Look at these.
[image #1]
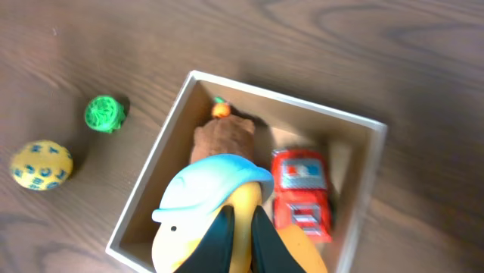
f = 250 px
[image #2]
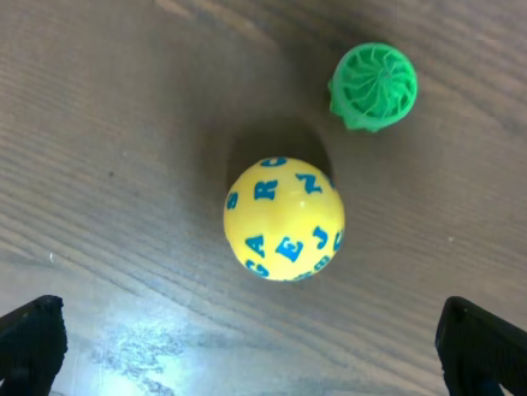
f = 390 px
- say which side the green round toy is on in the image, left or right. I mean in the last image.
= right
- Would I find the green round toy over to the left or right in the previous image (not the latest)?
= left
